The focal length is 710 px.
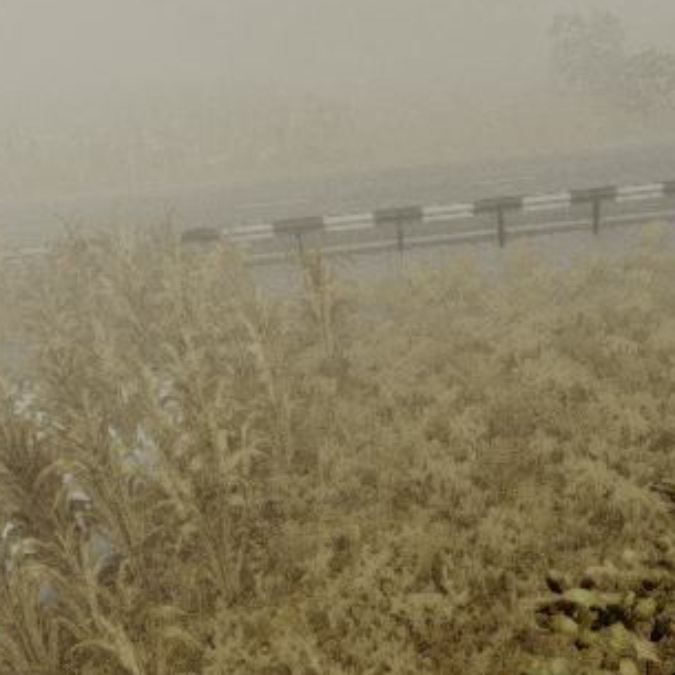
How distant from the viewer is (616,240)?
549 inches

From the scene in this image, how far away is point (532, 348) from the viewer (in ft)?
32.6

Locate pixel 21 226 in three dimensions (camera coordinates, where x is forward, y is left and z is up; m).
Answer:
(18.44, 7.46, 2.60)

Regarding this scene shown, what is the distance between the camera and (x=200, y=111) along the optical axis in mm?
28683

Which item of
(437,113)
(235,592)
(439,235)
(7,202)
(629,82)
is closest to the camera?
(235,592)

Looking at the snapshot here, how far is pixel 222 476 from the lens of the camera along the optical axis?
20.1ft

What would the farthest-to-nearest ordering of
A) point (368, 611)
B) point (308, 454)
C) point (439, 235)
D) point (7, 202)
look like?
point (7, 202) → point (439, 235) → point (308, 454) → point (368, 611)

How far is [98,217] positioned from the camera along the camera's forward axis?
18.5 meters

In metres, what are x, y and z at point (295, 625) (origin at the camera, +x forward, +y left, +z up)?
(6.19, 0.34, -2.54)

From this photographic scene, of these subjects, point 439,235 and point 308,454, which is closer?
point 308,454

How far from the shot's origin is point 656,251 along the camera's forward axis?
13134mm

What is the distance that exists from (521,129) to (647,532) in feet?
65.8

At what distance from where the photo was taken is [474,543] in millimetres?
6681

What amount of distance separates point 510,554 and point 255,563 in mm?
2305

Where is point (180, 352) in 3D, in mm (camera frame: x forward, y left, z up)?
(8875, 1829, -213)

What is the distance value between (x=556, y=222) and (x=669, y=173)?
4.56 metres

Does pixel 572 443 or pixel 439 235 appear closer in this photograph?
pixel 572 443

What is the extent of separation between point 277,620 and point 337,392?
412 cm

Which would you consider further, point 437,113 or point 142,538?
point 437,113

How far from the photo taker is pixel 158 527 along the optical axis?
711 centimetres

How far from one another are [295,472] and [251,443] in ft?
4.87

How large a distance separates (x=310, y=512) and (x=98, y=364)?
358cm
